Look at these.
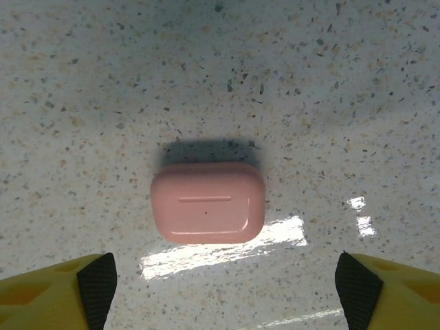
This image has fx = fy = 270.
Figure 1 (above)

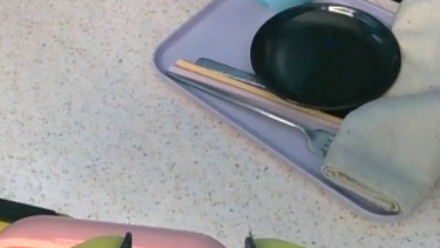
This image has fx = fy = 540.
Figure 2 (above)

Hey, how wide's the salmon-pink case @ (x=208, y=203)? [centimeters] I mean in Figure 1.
The salmon-pink case @ (x=208, y=203) has a width of 5.8 centimeters.
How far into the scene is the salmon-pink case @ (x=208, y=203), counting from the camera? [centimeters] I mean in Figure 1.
The depth of the salmon-pink case @ (x=208, y=203) is 13.4 centimeters.
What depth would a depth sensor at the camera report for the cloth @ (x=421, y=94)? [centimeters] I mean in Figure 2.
The cloth @ (x=421, y=94) lies at roughly 49.0 centimeters from the camera.
